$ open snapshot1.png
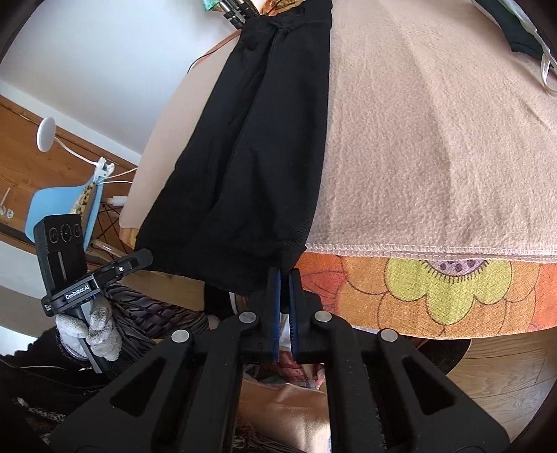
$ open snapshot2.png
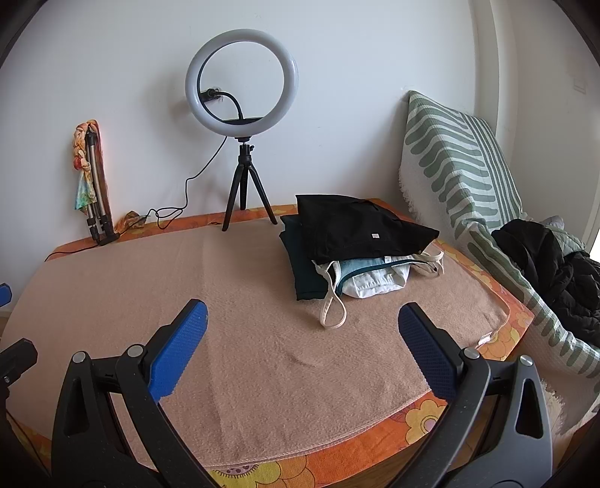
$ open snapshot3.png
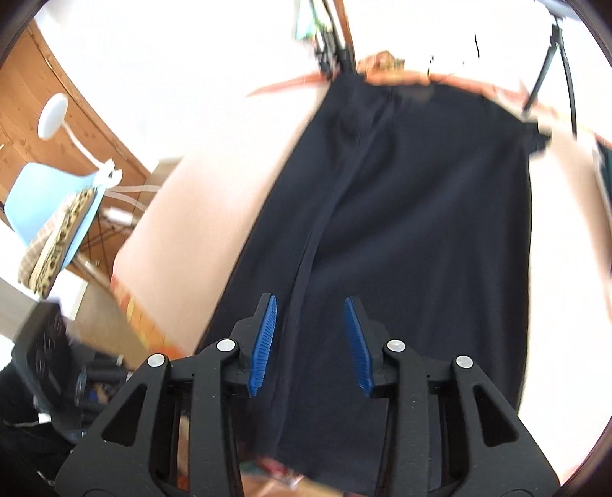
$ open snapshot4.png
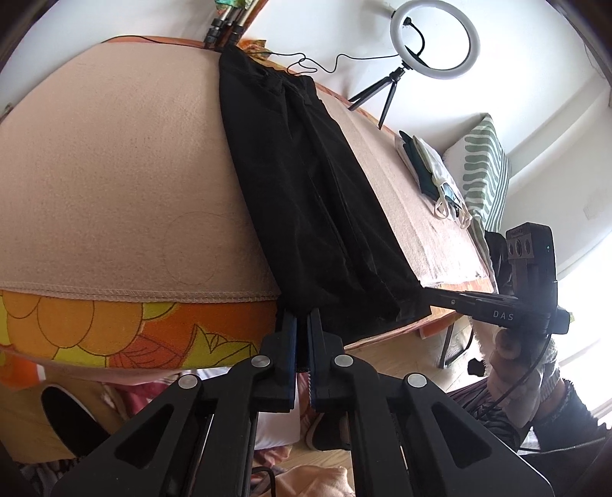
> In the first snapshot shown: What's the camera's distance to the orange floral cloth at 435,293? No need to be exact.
~0.09 m
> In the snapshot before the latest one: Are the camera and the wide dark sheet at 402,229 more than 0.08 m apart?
yes
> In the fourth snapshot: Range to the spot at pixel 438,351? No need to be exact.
~0.86 m
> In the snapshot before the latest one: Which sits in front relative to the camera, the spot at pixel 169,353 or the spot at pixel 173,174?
the spot at pixel 169,353
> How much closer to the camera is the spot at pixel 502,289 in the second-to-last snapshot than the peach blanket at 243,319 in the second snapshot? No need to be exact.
0.18 m
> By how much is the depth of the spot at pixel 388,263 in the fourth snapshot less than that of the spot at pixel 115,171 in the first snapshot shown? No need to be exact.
0.99 m
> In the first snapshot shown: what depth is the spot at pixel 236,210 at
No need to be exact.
~0.17 m
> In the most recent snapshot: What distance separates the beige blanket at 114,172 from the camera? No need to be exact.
~0.12 m
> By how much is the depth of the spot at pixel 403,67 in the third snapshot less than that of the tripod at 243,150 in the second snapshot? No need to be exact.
0.15 m
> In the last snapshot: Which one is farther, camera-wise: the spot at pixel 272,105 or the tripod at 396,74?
the tripod at 396,74
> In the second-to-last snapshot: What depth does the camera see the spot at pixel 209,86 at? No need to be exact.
~0.62 m
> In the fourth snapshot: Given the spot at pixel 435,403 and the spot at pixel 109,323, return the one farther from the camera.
the spot at pixel 109,323
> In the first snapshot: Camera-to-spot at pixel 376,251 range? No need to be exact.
~0.12 m
